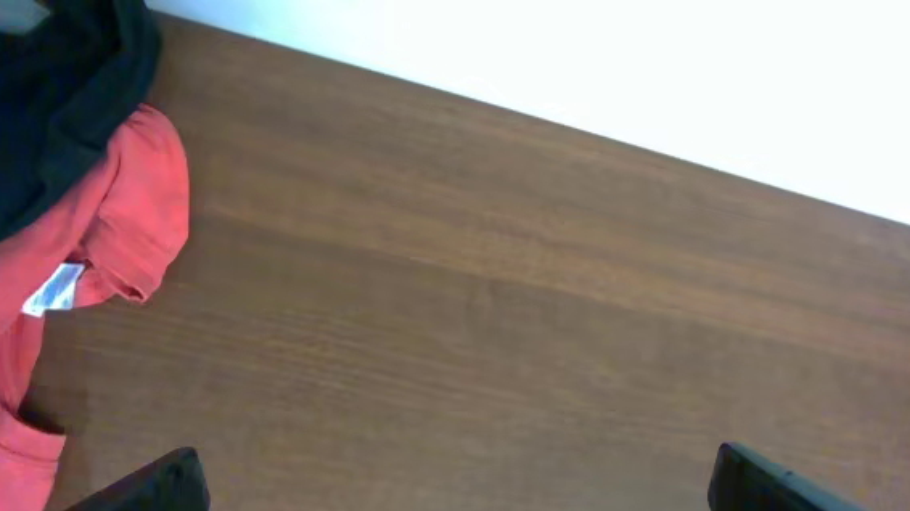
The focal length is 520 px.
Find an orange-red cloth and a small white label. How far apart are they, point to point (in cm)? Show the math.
Orange-red cloth: pixel (113, 227), depth ≈ 31.2 cm
Small white label: pixel (55, 294), depth ≈ 31.5 cm
Difference across the image ≈ 5.6 cm
Depth difference = 31.5 - 31.2 = 0.3 cm
Total distance = sqrt(difference across the image^2 + depth difference^2) = sqrt(5.6^2 + 0.3^2) = 5.6 cm
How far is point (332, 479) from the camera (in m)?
0.33
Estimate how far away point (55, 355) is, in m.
0.32
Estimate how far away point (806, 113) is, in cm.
39.4
